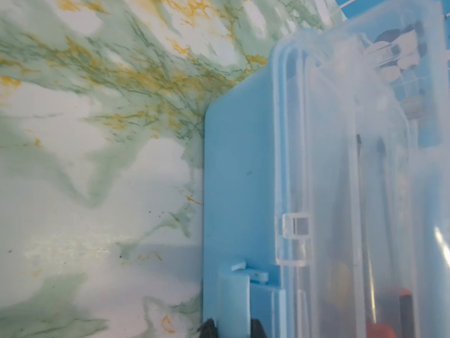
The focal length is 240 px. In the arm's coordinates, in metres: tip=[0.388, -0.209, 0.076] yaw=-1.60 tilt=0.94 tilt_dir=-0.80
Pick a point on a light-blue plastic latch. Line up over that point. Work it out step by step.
Light-blue plastic latch: pixel (248, 300)
Where the gripper would land: (156, 303)
Gap right in the image ≈ -0.005 m, ignoring height (the point only appears right of the landing spot because of the viewpoint)
Gap up in the image ≈ 0.015 m
Image right, in the arm's axes = (cos(yaw), sin(yaw)) = (cos(-1.60), sin(-1.60)) = (-0.029, -1.000)
Image up, in the arm's axes = (-sin(yaw), cos(yaw)) = (1.000, -0.029)
Move = gap right × image right + gap up × image up = -0.005 × (-0.029, -1.000) + 0.015 × (1.000, -0.029) = (0.015, 0.005) m
Target = tip + move = (0.388, -0.209) + (0.015, 0.005) = (0.403, -0.204) m
Length of the move = √(0.015² + 0.005²) = 0.016 m
Lined up before moving (within 0.02 m)? 0.016 < 0.02, so yes
